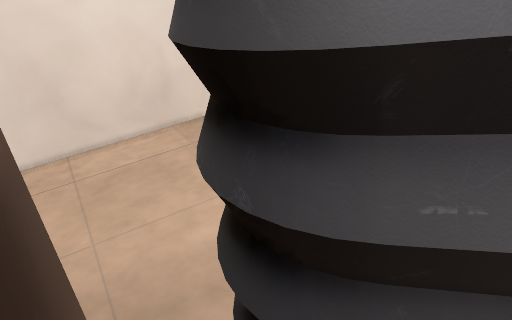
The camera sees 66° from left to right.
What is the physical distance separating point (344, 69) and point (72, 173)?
1.911 meters

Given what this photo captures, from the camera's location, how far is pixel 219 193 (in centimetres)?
13.0

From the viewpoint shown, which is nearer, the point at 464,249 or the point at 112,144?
the point at 464,249

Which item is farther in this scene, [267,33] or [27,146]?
[27,146]

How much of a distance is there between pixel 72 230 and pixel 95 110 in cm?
80.2

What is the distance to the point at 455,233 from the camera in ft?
0.303

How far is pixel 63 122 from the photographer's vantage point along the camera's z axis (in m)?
1.919

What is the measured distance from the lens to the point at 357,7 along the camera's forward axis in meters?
0.078

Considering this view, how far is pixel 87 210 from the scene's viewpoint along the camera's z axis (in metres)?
1.470

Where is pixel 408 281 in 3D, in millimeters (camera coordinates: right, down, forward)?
(43, 34, 112)

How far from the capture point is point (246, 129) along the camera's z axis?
0.395 feet

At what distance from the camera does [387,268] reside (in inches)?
4.25

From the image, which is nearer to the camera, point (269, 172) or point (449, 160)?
point (449, 160)

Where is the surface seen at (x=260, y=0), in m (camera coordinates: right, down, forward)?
(0.001, -0.036, 0.089)

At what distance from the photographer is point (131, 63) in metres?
1.982

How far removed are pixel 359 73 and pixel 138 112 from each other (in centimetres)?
210.8

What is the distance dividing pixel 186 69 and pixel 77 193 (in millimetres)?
885

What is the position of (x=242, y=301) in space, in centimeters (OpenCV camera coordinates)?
(-0.5, 5.4, 15.0)

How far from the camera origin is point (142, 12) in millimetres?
1930

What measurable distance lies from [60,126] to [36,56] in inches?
13.22

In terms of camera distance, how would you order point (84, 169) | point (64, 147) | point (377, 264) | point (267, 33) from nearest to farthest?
point (267, 33) → point (377, 264) → point (84, 169) → point (64, 147)

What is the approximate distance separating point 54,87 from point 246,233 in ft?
6.480

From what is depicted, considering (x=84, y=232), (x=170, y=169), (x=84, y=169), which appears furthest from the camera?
(x=84, y=169)
